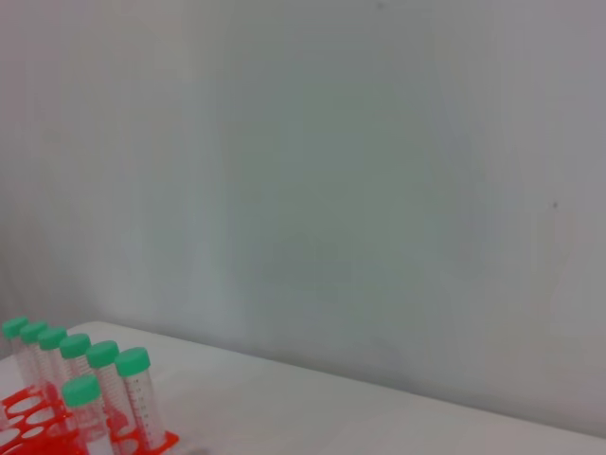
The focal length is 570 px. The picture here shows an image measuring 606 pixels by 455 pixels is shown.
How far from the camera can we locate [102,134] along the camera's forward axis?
2.244 ft

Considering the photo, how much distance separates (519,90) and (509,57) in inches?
0.89

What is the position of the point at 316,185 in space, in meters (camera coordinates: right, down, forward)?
(0.006, -0.039, 0.508)

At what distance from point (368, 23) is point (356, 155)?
0.103 m

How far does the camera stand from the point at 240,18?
1.648 ft

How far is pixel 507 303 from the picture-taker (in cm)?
43.5

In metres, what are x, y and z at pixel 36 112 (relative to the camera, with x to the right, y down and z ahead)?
(-0.360, -0.154, 0.763)

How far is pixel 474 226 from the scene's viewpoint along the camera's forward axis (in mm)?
431

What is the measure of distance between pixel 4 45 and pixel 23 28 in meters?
0.062

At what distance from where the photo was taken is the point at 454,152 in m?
0.423

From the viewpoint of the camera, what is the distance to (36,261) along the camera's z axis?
897 mm

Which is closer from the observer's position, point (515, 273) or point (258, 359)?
point (515, 273)

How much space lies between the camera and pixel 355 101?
458mm

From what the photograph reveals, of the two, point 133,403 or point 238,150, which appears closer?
point 133,403

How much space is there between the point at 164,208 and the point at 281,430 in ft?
0.965

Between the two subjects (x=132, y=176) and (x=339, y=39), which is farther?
(x=132, y=176)

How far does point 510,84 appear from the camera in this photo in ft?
1.268

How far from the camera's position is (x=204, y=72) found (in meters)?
0.549

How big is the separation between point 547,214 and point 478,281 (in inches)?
2.96

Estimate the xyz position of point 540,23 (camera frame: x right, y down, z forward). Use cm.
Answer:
(14.6, -13.0, 36.6)

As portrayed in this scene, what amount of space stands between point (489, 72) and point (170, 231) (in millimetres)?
406
